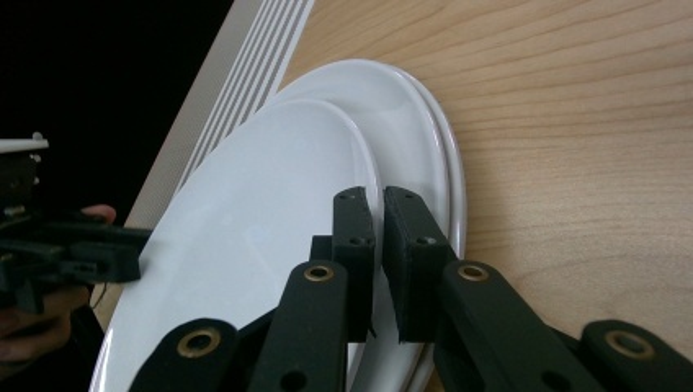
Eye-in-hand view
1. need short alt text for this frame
Robot grippers at a stack of white plates
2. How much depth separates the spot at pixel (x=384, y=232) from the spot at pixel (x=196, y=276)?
12.3cm.
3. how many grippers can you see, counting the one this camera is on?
two grippers
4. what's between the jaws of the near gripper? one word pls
plate
